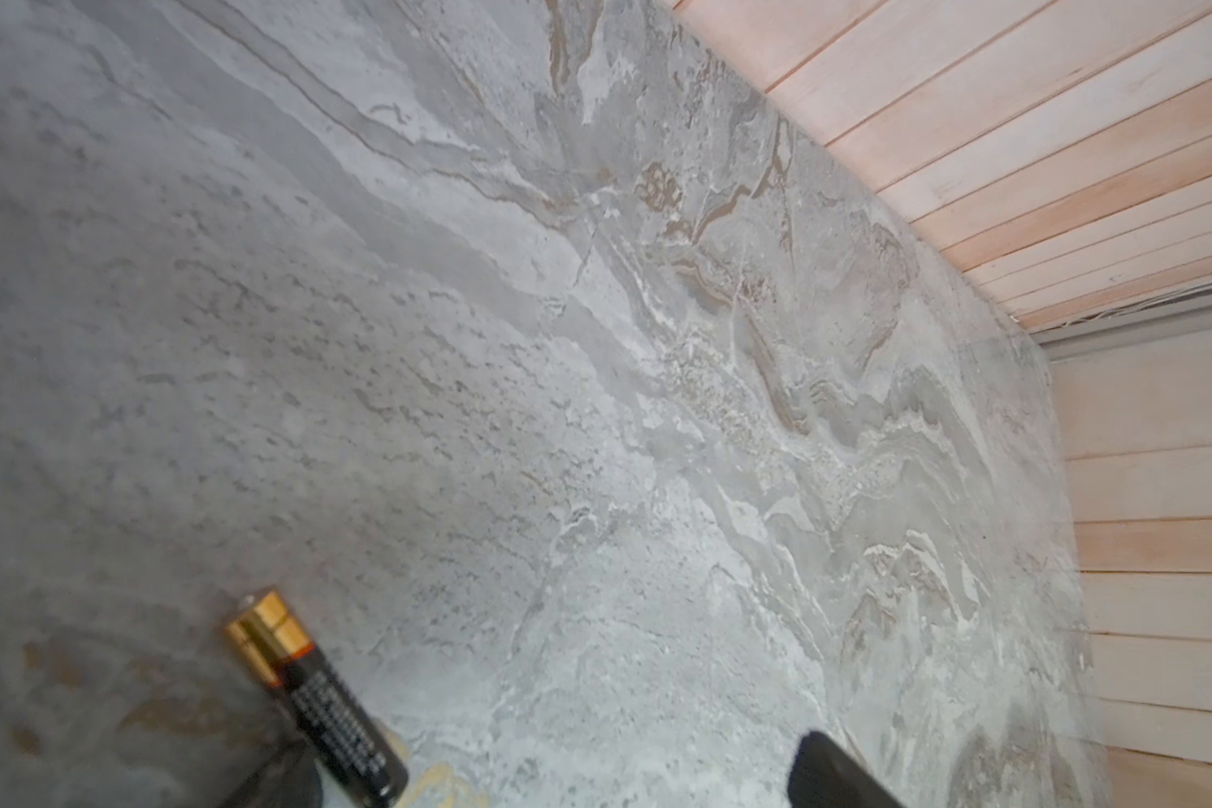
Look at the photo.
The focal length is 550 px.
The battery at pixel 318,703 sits 0.10 m from the camera.
